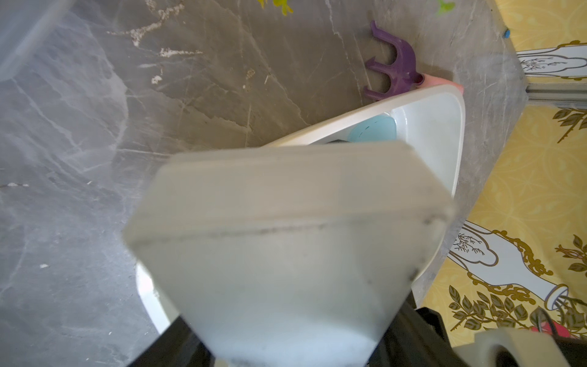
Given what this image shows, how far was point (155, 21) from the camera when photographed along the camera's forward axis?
0.149 m

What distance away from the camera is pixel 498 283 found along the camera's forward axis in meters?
0.555

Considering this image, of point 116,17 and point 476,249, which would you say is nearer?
point 116,17

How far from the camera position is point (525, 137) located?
1.822 feet

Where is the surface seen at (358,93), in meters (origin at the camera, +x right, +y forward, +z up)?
(0.080, 0.257, 0.099)

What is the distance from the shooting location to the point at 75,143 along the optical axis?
14.9cm

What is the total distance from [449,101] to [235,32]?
0.231 metres

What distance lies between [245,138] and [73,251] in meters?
0.167

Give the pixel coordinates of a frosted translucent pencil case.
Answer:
[285,222]

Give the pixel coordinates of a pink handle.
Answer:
(437, 80)

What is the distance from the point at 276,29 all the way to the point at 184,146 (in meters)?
0.131

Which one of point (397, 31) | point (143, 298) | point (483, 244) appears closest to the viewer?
point (143, 298)

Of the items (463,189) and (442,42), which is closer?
(442,42)

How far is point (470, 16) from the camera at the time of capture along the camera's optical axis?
31.3 centimetres

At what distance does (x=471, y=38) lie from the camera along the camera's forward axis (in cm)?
33.2

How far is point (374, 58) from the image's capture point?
0.251m

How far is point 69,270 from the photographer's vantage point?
0.171m

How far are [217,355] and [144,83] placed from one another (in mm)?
176

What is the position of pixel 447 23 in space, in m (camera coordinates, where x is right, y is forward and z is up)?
(0.220, 0.295, 0.208)
